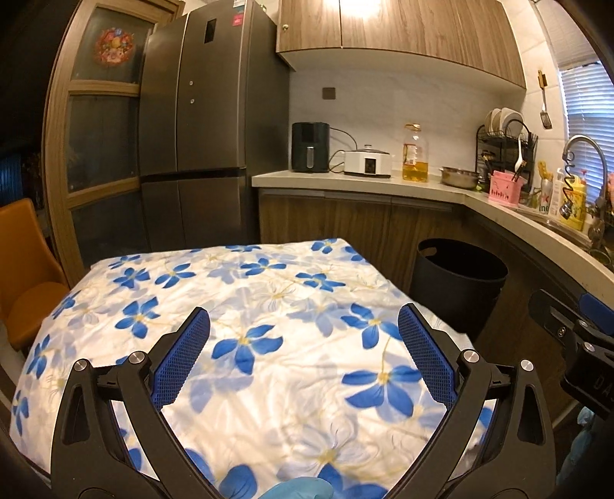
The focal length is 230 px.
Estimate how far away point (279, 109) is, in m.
1.243
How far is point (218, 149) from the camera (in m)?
0.910
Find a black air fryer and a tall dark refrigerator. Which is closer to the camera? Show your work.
Black air fryer: pixel (310, 137), depth ≈ 123.2 cm
Tall dark refrigerator: pixel (216, 82), depth ≈ 79.6 cm
Compare the depths: 79.6 < 123.2
Closer: tall dark refrigerator
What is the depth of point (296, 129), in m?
1.238
